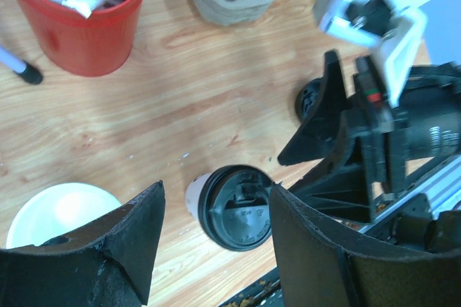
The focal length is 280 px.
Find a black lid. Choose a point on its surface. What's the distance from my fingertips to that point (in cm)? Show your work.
Where the fingertips would meet: at (216, 188), depth: about 14.9 cm
Black lid: at (234, 196), depth: about 26.5 cm
Ahead = object depth - fingertip depth = 26.5 - 14.9 = 11.6 cm
Right of the fingertips: about 1.5 cm
Down from the fingertips: about 2.1 cm
Straight-line distance = sqrt(ahead^2 + right^2 + down^2) = sqrt(11.6^2 + 1.5^2 + 2.1^2) = 11.9 cm
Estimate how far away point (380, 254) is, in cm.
6.2
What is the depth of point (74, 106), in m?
0.324
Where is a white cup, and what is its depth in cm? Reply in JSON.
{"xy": [68, 204], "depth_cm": 31.5}
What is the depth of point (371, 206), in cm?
20.1
